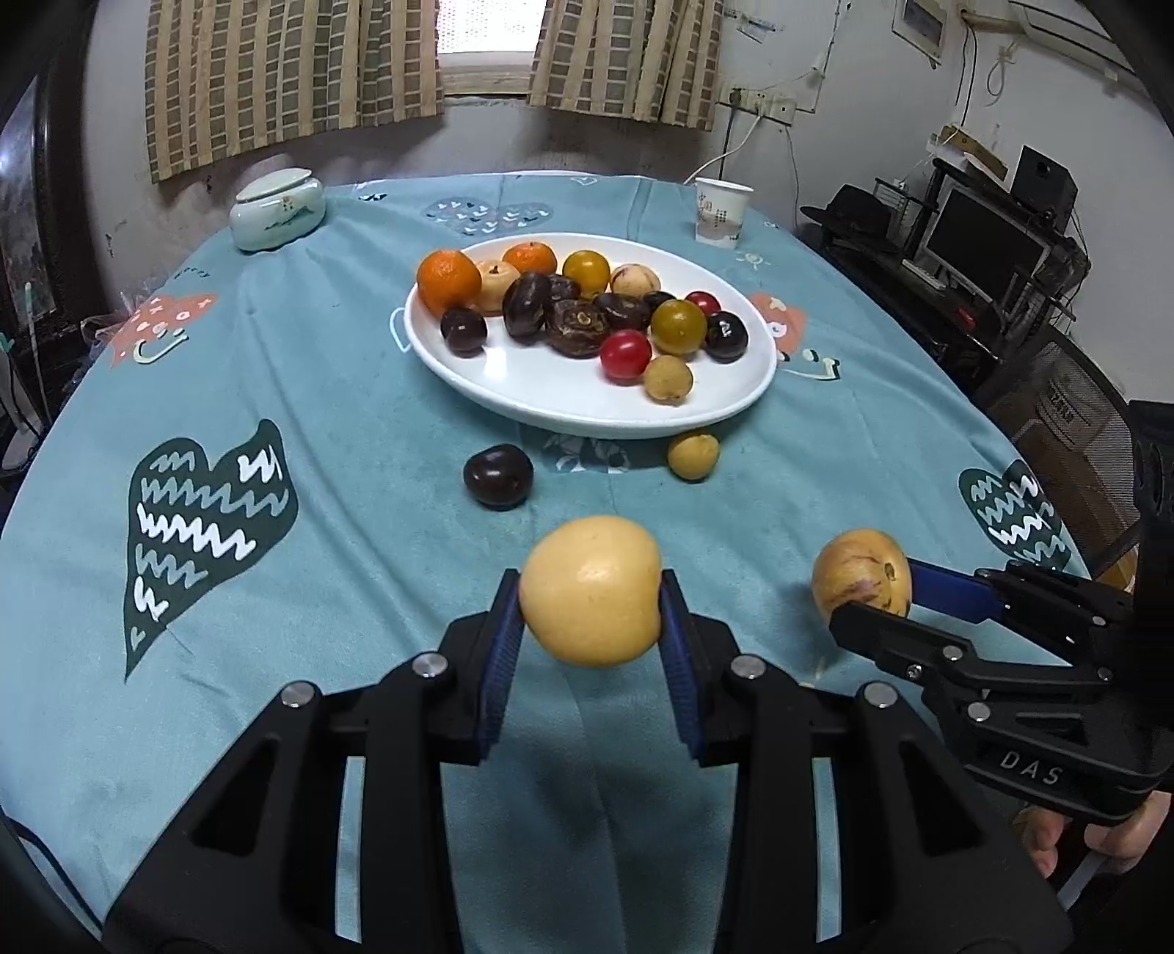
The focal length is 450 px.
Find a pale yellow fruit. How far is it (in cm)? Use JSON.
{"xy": [588, 588], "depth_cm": 9.9}
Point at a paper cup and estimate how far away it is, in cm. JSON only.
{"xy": [723, 203], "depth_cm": 44.7}
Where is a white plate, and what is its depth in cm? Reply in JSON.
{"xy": [523, 382], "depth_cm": 26.7}
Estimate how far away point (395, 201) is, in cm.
49.4
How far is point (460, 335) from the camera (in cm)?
26.4
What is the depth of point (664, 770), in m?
0.138
